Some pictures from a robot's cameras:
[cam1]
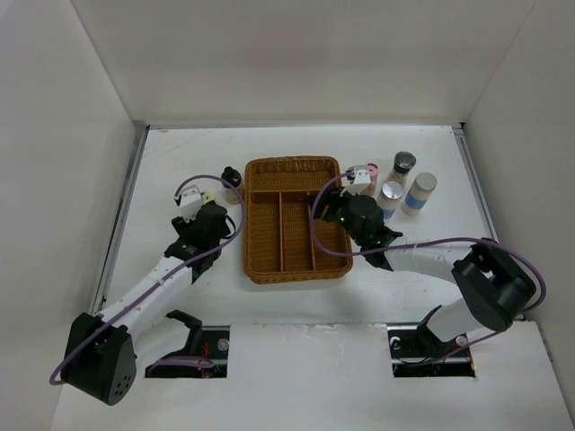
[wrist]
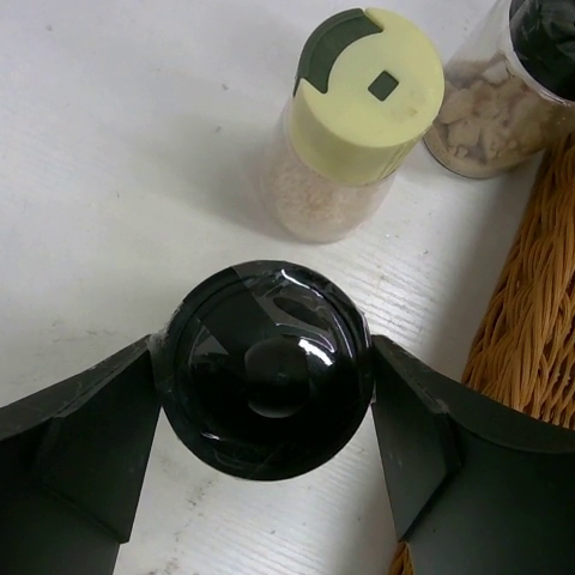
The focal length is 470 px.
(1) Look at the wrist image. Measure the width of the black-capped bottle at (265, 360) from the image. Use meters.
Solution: 0.061 metres
